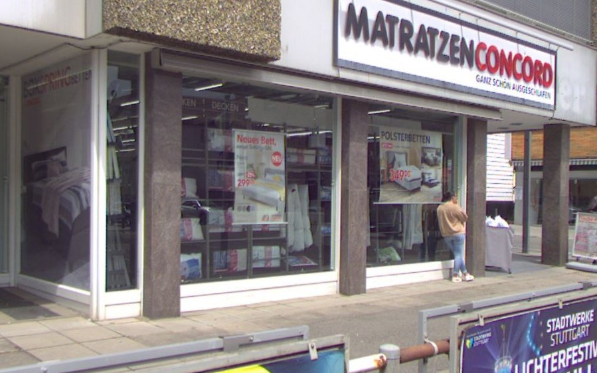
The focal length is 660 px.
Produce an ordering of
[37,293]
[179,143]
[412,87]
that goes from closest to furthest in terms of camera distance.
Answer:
[37,293]
[179,143]
[412,87]

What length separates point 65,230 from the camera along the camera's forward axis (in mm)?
7618

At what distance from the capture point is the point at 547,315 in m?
8.25

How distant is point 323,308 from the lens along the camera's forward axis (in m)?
8.07

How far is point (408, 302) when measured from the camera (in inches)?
345

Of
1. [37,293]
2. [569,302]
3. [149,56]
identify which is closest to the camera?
[149,56]

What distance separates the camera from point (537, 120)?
1436cm

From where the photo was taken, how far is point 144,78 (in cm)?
730

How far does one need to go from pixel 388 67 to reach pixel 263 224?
2.77 meters

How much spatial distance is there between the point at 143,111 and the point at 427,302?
438 centimetres

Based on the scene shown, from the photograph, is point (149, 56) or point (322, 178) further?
point (322, 178)

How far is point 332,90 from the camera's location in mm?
8889

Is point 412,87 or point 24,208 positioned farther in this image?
point 412,87

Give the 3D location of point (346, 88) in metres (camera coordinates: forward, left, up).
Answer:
(8.97, -0.64, 1.26)

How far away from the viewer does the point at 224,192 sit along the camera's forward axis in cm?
898

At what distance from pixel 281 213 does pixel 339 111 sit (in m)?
1.69

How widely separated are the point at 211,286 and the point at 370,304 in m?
2.06

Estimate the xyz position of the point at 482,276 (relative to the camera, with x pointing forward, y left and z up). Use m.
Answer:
(11.52, -3.13, -1.49)

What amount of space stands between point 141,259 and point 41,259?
171 centimetres

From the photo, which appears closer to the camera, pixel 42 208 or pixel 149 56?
pixel 149 56

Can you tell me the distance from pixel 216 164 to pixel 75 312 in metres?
2.88

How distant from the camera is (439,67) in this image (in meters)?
10.2

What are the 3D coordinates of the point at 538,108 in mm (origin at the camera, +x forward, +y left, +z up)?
(12479, -4373, 1371)
